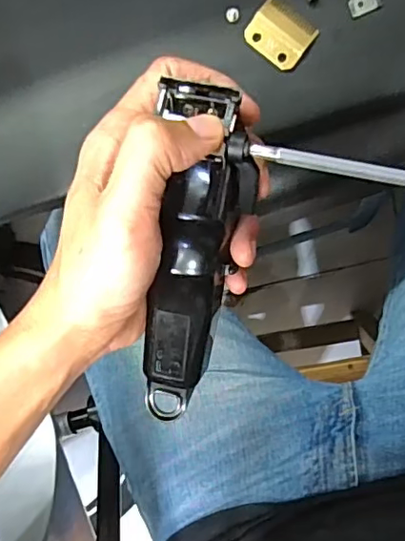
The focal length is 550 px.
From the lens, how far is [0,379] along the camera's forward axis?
25.5cm

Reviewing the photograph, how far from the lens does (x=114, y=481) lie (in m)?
0.550

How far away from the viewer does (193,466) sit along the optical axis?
19.12 inches

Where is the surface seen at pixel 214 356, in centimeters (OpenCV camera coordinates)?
(1.2, 8.5, 52.2)

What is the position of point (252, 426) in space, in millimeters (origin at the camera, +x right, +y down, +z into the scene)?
(46, 145, 487)

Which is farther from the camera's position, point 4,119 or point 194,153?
point 4,119

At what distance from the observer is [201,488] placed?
481 millimetres

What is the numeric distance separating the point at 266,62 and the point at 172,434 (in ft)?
1.056

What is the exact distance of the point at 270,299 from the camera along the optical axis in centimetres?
111.8

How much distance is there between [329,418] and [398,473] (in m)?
0.077

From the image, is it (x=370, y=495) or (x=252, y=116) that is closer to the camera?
(x=252, y=116)

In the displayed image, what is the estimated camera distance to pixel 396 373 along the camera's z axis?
1.641 feet

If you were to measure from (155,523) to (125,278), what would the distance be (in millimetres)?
363

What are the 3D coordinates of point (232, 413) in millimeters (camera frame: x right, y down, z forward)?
(28, 134, 493)

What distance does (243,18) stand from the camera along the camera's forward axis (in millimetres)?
441

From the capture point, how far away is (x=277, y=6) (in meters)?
0.436

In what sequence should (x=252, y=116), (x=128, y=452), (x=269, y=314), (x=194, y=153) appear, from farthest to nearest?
(x=269, y=314)
(x=128, y=452)
(x=252, y=116)
(x=194, y=153)

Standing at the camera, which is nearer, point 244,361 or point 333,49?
point 333,49

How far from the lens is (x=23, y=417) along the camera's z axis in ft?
0.880

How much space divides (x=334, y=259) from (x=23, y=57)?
80.0cm

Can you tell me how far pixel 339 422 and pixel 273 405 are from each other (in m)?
0.063

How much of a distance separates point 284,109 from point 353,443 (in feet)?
0.910

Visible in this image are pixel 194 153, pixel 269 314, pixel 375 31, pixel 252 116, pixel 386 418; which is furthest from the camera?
pixel 269 314
